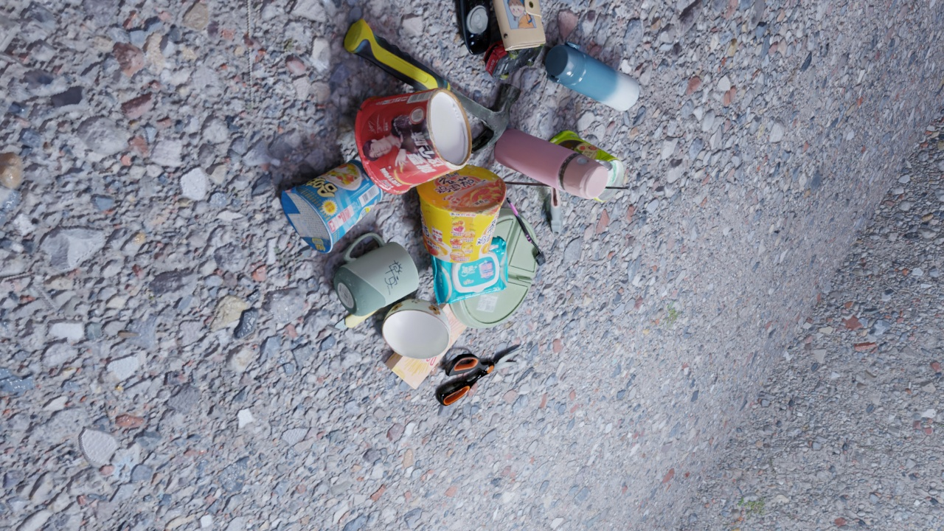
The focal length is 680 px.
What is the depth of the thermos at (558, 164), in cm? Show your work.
Opposite edges: (497, 141), (606, 186)
Actual size parallel to the image plane ~ 19.0 cm
Apparent size = sqrt((606 - 497)**2 + (186 - 141)**2) = 118 px
Depth = focal length * actual size / apparent size = 680 * 19.0 / 118 = 109.5 cm
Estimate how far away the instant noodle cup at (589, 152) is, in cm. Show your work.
Opposite edges: (561, 131), (612, 197)
Actual size parallel to the image plane ~ 14.9 cm
Apparent size = sqrt((612 - 561)**2 + (197 - 131)**2) = 83 px
Depth = focal length * actual size / apparent size = 680 * 14.9 / 83 = 122.1 cm
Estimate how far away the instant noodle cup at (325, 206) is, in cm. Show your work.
Opposite edges: (296, 230), (369, 178)
Actual size parallel to the image plane ~ 12.2 cm
Apparent size = sqrt((369 - 296)**2 + (230 - 178)**2) = 90 px
Depth = focal length * actual size / apparent size = 680 * 12.2 / 90 = 92.2 cm
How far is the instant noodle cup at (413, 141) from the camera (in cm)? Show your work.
Opposite edges: (355, 140), (471, 140)
Actual size parallel to the image plane ~ 15.6 cm
Apparent size = 471 - 355 = 116 px
Depth = focal length * actual size / apparent size = 680 * 15.6 / 116 = 91.4 cm
